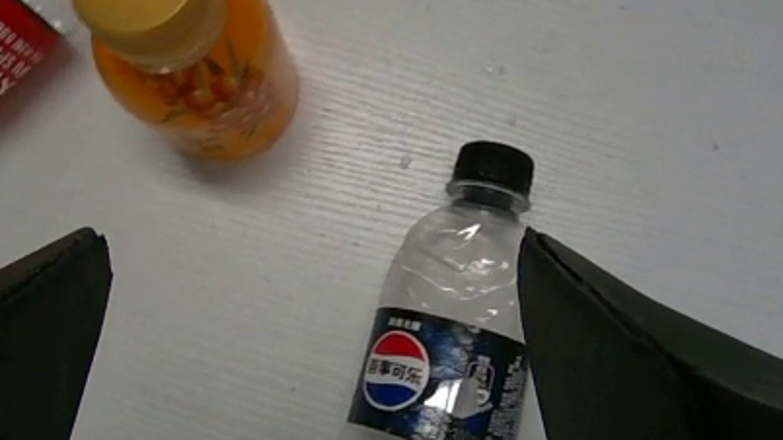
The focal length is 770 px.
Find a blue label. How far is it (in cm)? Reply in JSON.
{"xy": [441, 386], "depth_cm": 24.4}
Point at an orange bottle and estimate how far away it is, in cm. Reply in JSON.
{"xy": [189, 51], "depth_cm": 22.7}
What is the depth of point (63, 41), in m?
0.337
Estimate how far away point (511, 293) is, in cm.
25.6
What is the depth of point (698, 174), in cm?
30.7
